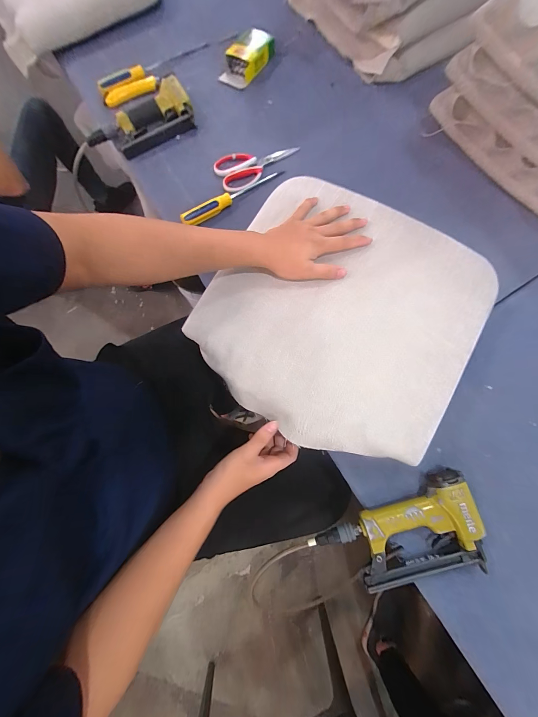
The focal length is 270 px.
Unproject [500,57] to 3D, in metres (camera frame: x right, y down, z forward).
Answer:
(0.423, -0.550, 0.493)

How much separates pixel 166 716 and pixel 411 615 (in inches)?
39.86

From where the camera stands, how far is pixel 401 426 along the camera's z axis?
412 mm

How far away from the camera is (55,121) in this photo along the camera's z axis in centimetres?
120.6

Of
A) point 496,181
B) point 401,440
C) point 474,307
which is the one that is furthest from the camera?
point 496,181

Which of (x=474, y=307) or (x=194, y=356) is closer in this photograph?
(x=474, y=307)

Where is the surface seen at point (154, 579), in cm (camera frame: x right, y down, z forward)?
(-14.1, 27.2, 33.2)

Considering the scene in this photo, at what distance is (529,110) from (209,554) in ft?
3.326

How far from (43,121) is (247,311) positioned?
1577 mm

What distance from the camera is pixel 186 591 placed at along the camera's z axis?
1.110m

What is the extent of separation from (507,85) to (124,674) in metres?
1.055

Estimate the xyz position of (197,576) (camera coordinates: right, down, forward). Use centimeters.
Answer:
(-29.4, 90.3, 111.5)

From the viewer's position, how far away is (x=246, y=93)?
2.224 feet

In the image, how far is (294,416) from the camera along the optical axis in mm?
409

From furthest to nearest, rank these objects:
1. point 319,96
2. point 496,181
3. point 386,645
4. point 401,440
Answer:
point 386,645
point 319,96
point 496,181
point 401,440

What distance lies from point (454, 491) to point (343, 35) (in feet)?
3.547

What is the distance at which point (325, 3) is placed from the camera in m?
0.674

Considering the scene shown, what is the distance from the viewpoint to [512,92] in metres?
0.498

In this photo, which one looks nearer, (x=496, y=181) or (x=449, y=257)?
(x=449, y=257)

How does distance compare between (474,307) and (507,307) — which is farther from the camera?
(507,307)

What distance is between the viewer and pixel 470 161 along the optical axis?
606 millimetres

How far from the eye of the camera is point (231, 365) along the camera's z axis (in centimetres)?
43.0

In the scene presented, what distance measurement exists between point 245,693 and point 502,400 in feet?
4.623
